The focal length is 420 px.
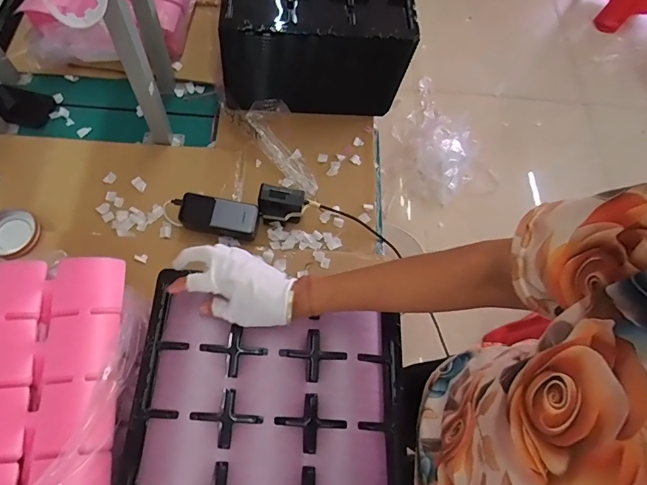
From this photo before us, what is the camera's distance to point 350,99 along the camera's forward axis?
0.833 meters

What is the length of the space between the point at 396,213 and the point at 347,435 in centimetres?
128.6

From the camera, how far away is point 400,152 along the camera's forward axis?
178.9 cm

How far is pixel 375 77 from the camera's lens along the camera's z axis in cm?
78.9

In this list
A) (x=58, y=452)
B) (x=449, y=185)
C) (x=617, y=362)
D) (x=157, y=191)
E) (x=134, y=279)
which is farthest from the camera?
(x=449, y=185)

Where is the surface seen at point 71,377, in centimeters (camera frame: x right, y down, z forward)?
(-31.4, 16.8, 50.2)

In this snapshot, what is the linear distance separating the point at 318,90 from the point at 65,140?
0.507 m

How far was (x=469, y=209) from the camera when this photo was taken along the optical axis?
1.850 m

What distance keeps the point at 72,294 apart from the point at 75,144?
0.386m

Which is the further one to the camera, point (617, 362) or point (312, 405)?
point (312, 405)

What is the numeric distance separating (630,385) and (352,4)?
71.1 centimetres

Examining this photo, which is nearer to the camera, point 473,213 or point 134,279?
point 134,279

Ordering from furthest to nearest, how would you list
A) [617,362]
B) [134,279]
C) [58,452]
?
[134,279], [58,452], [617,362]

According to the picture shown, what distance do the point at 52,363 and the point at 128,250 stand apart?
0.791ft

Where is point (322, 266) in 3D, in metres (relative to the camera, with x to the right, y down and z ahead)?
(-0.003, 0.041, 0.734)

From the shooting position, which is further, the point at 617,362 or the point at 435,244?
the point at 435,244

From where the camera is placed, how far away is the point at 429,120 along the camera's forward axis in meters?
1.892

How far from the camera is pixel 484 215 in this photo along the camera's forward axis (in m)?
1.873

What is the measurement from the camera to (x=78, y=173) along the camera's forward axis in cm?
75.5

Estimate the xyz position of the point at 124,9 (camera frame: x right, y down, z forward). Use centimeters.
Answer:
(-26.7, -31.3, 53.4)

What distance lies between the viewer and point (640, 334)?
24.9 centimetres

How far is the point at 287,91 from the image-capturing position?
0.798m

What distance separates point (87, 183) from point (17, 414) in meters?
0.422
